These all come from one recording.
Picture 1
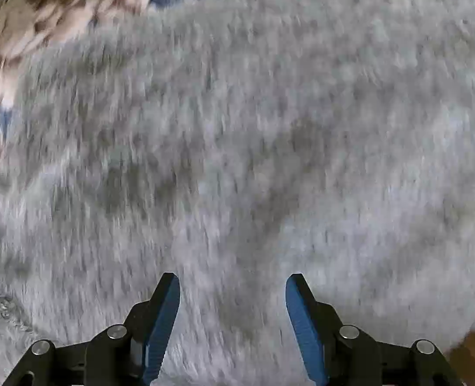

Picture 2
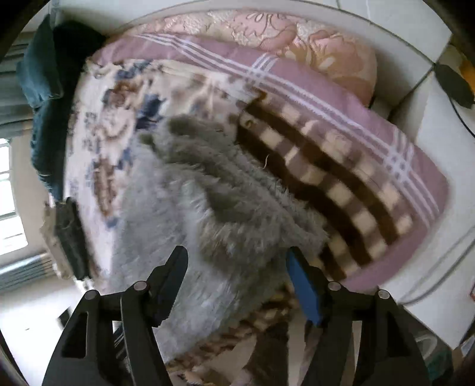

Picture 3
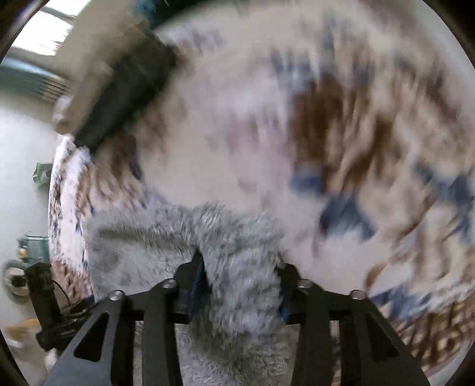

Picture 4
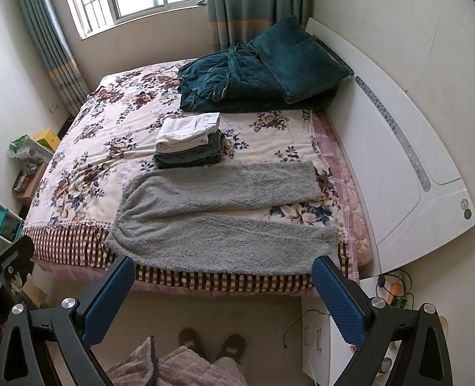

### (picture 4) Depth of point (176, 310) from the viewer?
117.9cm

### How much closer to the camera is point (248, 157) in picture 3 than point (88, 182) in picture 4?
70.4cm

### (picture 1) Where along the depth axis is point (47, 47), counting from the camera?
14.3cm

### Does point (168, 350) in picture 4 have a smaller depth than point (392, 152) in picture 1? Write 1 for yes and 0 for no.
0

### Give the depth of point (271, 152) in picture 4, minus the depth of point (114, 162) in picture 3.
68.4cm

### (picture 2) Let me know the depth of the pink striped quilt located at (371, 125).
11.1cm

